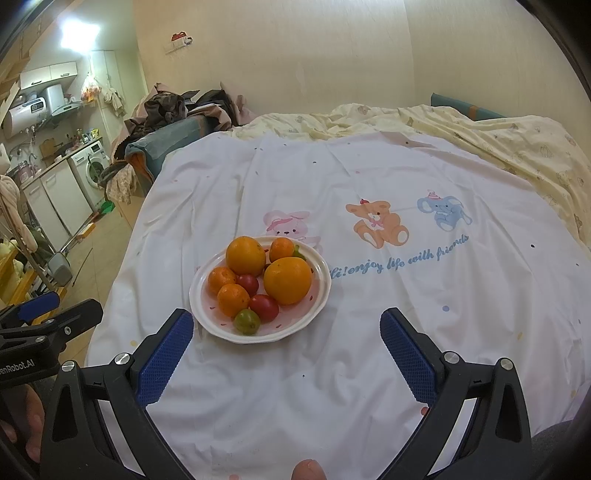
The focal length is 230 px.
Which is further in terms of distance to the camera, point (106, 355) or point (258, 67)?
point (258, 67)

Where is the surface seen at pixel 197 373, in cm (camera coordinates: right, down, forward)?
(-10.5, 15.0, 22.3)

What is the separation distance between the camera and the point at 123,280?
0.325m

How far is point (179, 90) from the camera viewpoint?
1197mm

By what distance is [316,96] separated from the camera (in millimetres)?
1356

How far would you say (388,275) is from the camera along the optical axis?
29.5cm

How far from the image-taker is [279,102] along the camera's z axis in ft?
4.439

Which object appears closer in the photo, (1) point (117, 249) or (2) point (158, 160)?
(2) point (158, 160)

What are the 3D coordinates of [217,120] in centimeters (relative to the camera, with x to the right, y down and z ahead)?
(-31.3, -56.6, 88.8)

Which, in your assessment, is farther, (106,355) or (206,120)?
(206,120)

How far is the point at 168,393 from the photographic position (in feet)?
0.640

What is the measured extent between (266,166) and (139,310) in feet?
1.520

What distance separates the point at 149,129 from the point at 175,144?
26.5 cm

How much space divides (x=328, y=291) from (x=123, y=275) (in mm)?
354

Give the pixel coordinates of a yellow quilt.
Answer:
(480, 137)

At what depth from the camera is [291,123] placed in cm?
91.9

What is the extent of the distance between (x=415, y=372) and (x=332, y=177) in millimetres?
511

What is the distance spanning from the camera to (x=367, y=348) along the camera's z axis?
0.225m
